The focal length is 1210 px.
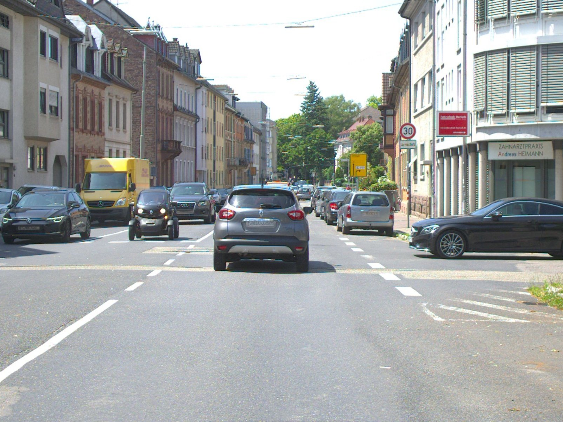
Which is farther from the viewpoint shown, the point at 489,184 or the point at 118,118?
the point at 118,118

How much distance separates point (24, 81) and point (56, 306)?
140 feet

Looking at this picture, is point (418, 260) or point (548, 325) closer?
point (548, 325)

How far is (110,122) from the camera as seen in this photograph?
74.9m

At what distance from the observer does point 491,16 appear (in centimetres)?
3581

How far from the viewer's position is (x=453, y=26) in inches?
1825

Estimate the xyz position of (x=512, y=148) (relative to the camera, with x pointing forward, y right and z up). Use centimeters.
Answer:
(3536, 679, 182)

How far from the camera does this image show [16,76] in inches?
2145

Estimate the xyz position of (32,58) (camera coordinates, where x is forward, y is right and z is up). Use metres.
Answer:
(56.82, -11.74, 7.17)

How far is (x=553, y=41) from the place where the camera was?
33.0 metres

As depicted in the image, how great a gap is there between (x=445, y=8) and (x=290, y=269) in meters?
28.7

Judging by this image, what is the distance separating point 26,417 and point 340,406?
2.13m

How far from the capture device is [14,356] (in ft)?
34.4

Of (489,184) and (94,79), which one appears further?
(94,79)

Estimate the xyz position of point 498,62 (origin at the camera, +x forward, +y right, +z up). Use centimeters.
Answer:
(3495, 629, 429)

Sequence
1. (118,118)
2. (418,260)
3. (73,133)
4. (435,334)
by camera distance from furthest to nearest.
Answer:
(118,118), (73,133), (418,260), (435,334)

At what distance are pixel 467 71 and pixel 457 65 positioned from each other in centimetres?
355

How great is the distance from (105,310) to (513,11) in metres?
22.9

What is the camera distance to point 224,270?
69.6 ft

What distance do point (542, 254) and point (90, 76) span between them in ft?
141

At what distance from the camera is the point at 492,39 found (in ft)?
117

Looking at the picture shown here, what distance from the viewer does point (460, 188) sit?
150 feet

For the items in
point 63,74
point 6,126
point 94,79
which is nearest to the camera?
point 6,126
